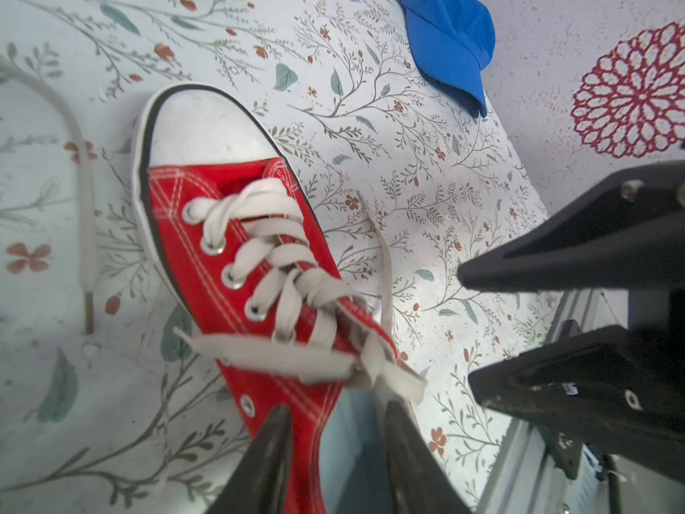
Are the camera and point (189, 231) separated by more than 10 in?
No
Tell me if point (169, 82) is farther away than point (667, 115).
No
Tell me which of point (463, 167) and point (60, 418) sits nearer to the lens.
point (60, 418)
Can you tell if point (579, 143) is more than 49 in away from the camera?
No
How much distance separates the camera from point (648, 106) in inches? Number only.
17.5
